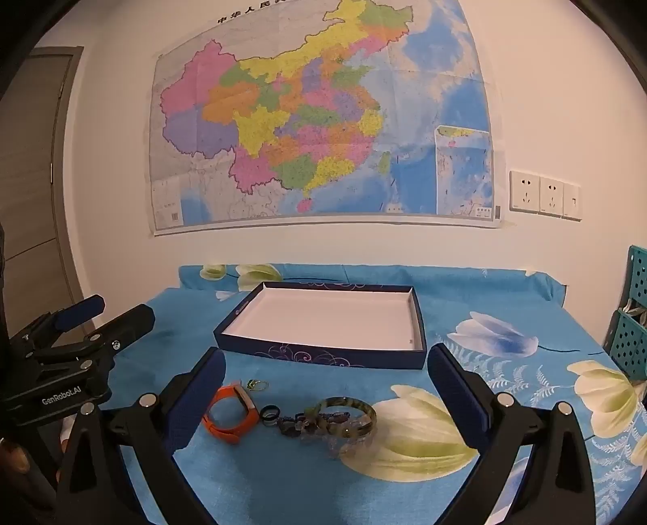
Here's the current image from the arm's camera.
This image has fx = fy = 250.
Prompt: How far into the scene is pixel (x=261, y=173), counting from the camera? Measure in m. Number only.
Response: 0.51

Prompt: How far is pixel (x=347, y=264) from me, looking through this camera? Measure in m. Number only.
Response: 0.54

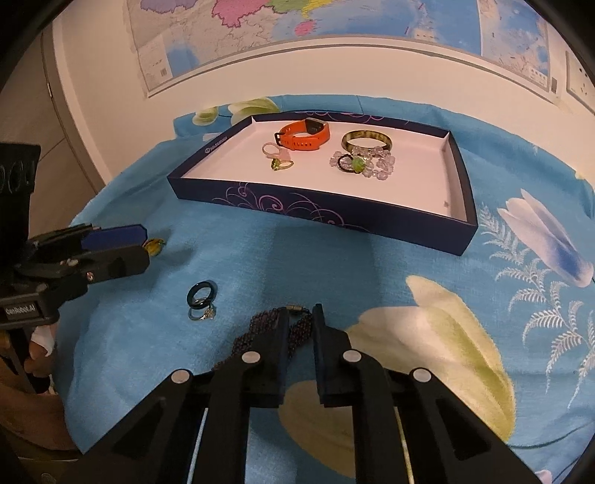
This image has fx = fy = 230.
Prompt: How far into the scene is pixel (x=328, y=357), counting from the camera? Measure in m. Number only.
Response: 0.08

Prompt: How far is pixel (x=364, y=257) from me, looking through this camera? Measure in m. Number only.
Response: 0.15

